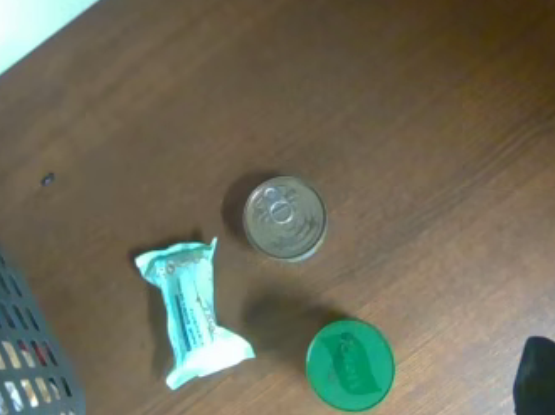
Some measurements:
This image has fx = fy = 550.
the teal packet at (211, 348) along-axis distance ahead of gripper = 27.9 centimetres
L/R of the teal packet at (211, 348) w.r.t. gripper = left
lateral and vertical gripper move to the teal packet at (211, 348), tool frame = left: 2.8 centimetres / down: 25.8 centimetres
